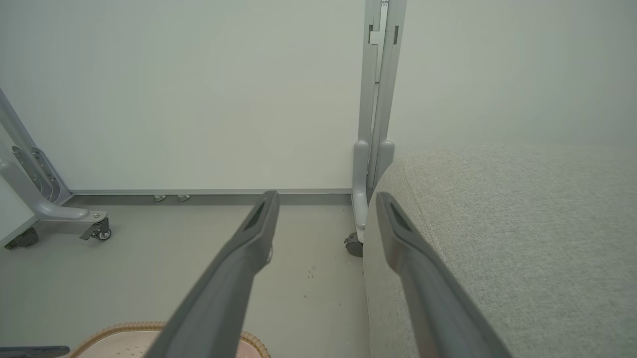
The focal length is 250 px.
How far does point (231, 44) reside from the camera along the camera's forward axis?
534mm

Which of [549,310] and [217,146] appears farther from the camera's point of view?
[217,146]

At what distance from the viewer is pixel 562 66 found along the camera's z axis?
52.5 cm

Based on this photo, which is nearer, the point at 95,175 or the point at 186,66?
the point at 186,66

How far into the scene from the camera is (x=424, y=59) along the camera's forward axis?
1.754ft

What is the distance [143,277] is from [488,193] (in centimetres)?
72.8

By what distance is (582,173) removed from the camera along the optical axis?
0.265 metres

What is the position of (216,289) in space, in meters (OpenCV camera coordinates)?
(-0.027, 0.030, 0.065)

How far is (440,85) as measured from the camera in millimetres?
561

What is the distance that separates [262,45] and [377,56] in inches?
10.15

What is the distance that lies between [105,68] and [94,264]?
19.71 inches

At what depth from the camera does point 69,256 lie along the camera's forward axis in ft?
2.114

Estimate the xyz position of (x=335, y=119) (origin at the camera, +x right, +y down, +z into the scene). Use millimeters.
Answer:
(45, -149, 618)

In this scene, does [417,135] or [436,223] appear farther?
[417,135]

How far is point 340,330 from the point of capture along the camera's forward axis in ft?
1.545

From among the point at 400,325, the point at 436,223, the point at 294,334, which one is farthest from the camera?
the point at 294,334

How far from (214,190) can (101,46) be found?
17.43 inches

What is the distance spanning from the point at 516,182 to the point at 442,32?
0.397 metres

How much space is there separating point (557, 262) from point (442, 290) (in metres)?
0.198

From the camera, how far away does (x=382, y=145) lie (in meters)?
0.636

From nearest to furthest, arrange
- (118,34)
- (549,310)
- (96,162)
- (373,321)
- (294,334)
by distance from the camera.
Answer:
(549,310)
(373,321)
(294,334)
(118,34)
(96,162)

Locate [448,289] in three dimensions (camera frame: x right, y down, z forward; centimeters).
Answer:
(3.5, 2.9, 6.4)

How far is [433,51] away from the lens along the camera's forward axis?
1.723ft
